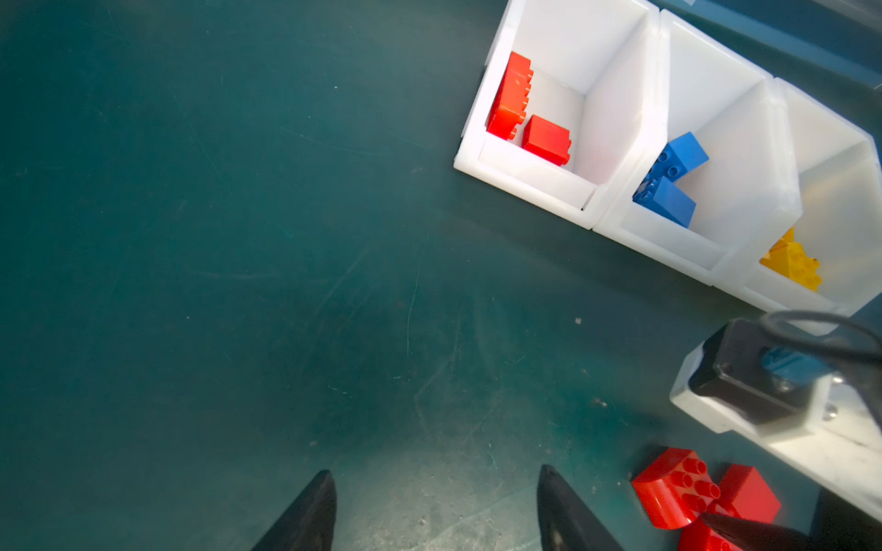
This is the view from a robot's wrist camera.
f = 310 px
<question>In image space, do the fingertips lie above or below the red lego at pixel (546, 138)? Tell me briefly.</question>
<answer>The fingertips appear below the red lego at pixel (546, 138) in the photo.</answer>
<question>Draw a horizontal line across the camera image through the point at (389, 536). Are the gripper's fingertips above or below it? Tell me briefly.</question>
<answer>In the camera image, the gripper's fingertips are above the point at (389, 536).</answer>
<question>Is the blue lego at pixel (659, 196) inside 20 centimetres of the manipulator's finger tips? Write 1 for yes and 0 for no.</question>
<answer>0</answer>
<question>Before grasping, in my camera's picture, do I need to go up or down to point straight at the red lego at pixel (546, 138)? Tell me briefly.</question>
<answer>Should be up.</answer>
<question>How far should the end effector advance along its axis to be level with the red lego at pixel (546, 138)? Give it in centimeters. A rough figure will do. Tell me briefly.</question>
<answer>Around 23 centimetres to go.</answer>
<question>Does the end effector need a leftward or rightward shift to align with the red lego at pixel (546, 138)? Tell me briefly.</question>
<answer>Going by the photo, right.</answer>
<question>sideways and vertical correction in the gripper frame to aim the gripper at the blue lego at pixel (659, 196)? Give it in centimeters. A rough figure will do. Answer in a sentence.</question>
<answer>It's 19 centimetres right and 3 centimetres up in the gripper's frame.</answer>
